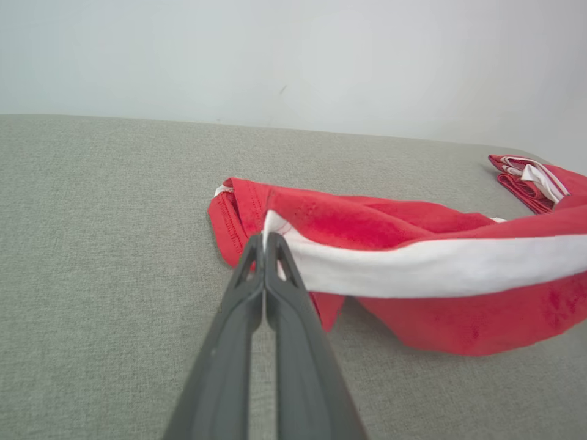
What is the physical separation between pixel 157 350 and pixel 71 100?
47.9 cm

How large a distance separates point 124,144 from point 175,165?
66 mm

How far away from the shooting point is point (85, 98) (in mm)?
442

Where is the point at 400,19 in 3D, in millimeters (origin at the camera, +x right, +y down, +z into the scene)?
(188, -352, 527)

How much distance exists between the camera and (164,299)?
0.584ft

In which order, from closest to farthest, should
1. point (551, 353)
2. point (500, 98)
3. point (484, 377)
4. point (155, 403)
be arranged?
point (155, 403)
point (484, 377)
point (551, 353)
point (500, 98)

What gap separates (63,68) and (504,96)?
2.955 feet

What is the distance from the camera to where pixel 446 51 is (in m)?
0.598

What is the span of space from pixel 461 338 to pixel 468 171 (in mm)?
326

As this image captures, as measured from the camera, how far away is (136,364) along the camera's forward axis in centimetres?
15.2

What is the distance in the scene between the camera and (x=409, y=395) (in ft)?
0.613

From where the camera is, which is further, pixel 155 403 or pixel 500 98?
pixel 500 98

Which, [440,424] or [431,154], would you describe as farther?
[431,154]

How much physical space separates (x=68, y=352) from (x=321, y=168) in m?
0.274

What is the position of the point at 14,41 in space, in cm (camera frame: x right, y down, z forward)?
(-39.4, -25.5, 36.1)

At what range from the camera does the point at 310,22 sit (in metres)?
0.483

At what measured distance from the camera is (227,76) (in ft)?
1.628

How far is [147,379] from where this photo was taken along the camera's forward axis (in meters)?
0.149

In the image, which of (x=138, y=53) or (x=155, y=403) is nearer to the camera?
(x=155, y=403)

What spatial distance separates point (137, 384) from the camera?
147mm

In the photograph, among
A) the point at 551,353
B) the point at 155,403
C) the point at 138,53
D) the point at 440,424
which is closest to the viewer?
the point at 155,403

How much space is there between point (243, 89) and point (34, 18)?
12.51 inches

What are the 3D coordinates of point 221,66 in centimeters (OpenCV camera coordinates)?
(-11.9, -25.8, 48.2)
